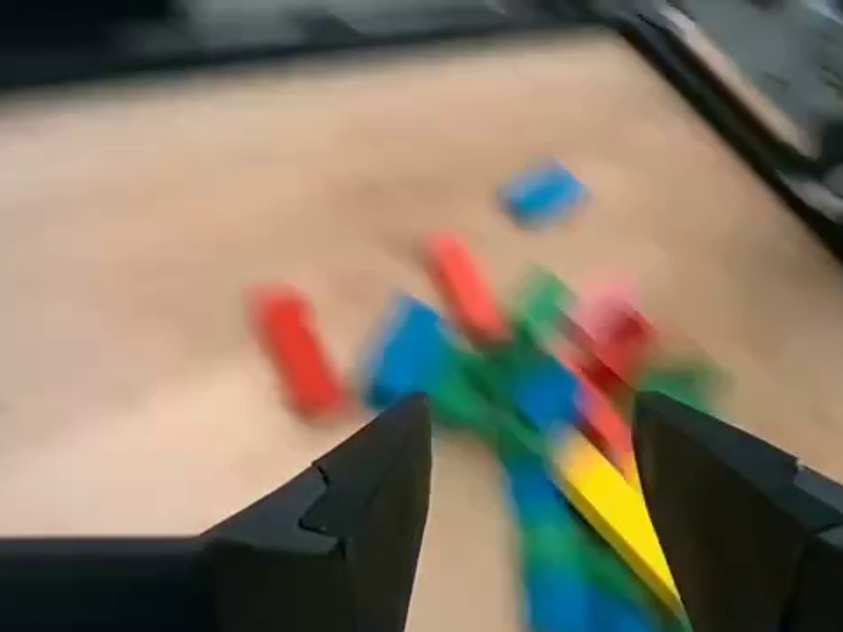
A gripper sweeps horizontally across the image from the right edge to the left edge. Which does it pass first, the long red block at (288,341) or the yellow wedge block at (596,486)? The yellow wedge block
To avoid crossing, the arm entering from the image's left edge should take which object, the blue block at (410,355) or the yellow wedge block at (596,486)? The blue block
Turned upside down by a half turn, would the image show the long red block at (288,341) in its right half? Yes
Someone who gets it wrong says the blue block at (410,355) is on which side of the gripper in the camera view, left or right? Right
If this photo were flipped upside down, would the blue block at (410,355) appear above the yellow wedge block at (596,486)? No
